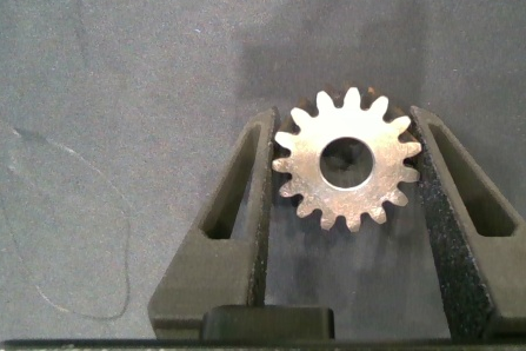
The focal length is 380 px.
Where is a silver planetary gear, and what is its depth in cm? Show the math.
Location: (348, 126)
Edges: (341, 216), (353, 87)
Span in the image = √((353 - 341)² + (216 - 87)²) = 130 px
Real span ≈ 3.9 cm
Distance = focal length × real span / span in the image = 380 × 3.9 / 130 = 11.4 cm
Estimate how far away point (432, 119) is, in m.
0.11
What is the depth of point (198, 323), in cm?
6.2
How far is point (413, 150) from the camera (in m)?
0.11
